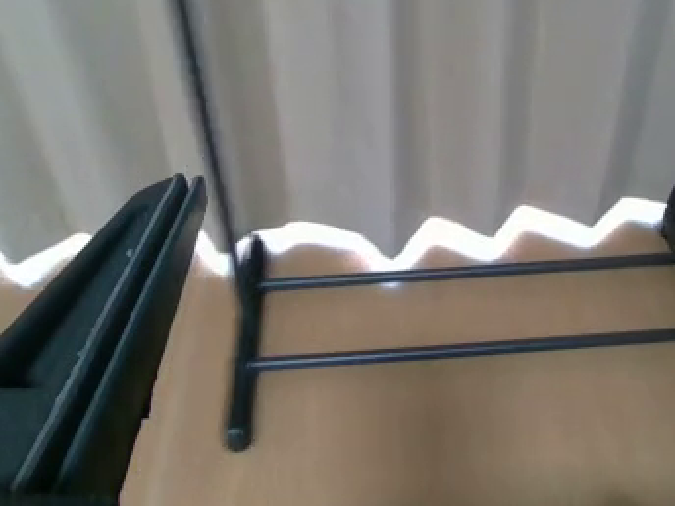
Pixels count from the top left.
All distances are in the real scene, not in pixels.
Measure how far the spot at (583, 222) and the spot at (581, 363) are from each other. 9.1 inches.
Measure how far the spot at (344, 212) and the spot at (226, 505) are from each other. 18.3 inches.
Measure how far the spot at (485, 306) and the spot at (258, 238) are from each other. 15.7 inches.
